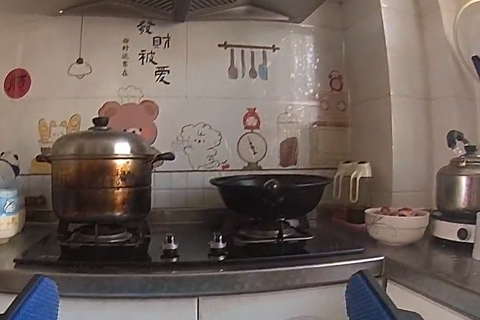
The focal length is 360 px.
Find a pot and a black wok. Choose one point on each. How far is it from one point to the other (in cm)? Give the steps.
Pot: pixel (101, 167), depth ≈ 76.6 cm
Black wok: pixel (255, 196), depth ≈ 82.7 cm
Gap in the image plane ≈ 35.2 cm
Depth gap = 82.7 - 76.6 = 6.1 cm
Straight-line distance = sqrt(gap in the image plane^2 + depth gap^2) = sqrt(35.2^2 + 6.1^2) = 35.7 cm
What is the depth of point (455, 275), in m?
0.50
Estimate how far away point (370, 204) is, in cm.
102.2
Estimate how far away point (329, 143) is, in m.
1.23
